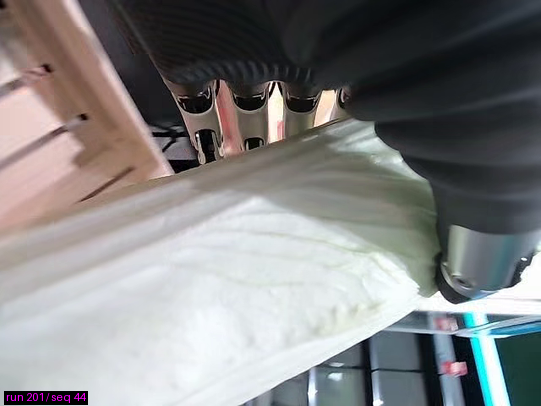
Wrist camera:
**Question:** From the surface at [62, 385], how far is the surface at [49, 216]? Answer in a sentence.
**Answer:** The estimated distance from the surface at [49, 216] to the surface at [62, 385] is 0.048 m.

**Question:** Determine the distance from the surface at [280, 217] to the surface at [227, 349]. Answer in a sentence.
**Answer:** A straight line from the surface at [280, 217] to the surface at [227, 349] would be 0.046 m long.

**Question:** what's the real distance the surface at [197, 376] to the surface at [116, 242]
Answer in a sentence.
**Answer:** The distance separating the surface at [197, 376] and the surface at [116, 242] is roughly 0.049 m.

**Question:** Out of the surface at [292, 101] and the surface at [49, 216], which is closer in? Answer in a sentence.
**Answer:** Out of the surface at [292, 101] and the surface at [49, 216], closest to the camera is the surface at [49, 216].

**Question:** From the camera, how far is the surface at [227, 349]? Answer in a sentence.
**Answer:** From where the picture was taken, the surface at [227, 349] is about 0.085 m away.

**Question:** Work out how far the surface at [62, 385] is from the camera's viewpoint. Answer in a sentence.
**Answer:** From the lens, the surface at [62, 385] is about 0.074 m away.

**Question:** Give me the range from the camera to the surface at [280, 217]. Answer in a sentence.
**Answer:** Along the camera's viewing axis, the surface at [280, 217] is 0.092 m out.

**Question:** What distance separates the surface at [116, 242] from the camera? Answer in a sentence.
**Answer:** The camera sees the surface at [116, 242] at a depth of 0.082 m.

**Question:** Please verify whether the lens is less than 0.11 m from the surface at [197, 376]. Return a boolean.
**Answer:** True

